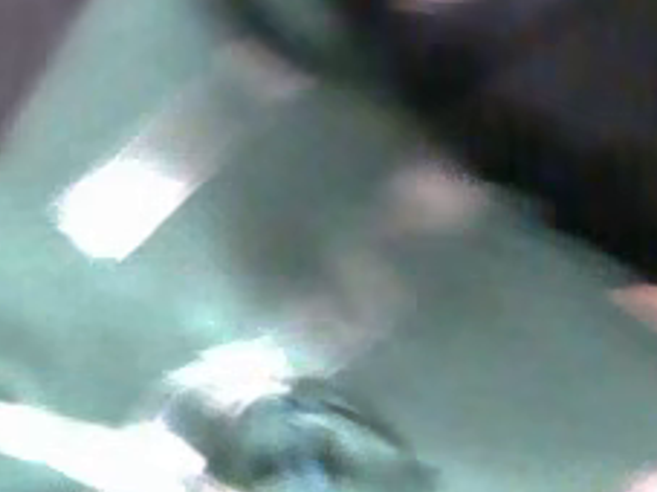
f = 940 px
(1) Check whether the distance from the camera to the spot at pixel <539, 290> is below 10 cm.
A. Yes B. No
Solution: B
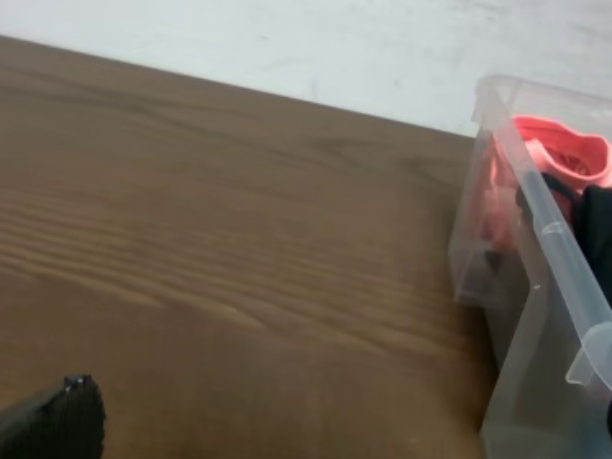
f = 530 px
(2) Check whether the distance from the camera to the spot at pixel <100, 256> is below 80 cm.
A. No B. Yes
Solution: B
